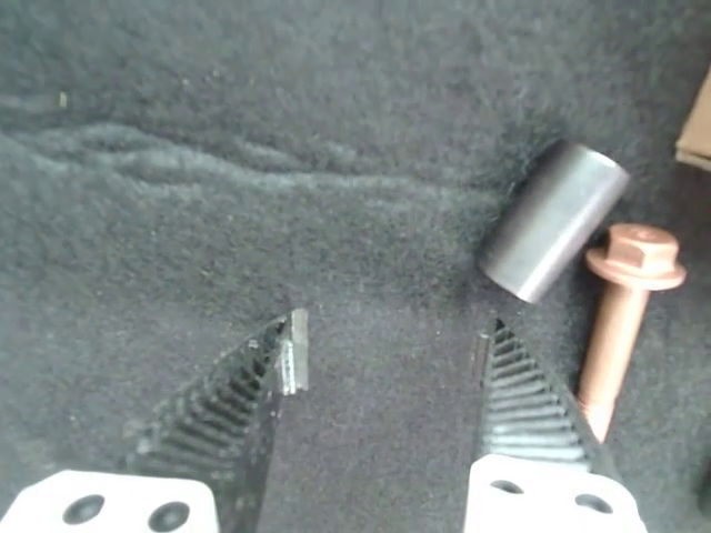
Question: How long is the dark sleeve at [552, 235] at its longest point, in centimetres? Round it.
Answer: 4 centimetres

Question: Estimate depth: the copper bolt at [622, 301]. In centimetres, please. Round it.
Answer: 13 centimetres

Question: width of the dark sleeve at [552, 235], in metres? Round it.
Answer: 0.02 metres

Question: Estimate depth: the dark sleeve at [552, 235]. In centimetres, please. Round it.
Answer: 12 centimetres

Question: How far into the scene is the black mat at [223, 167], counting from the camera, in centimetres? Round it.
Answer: 13 centimetres

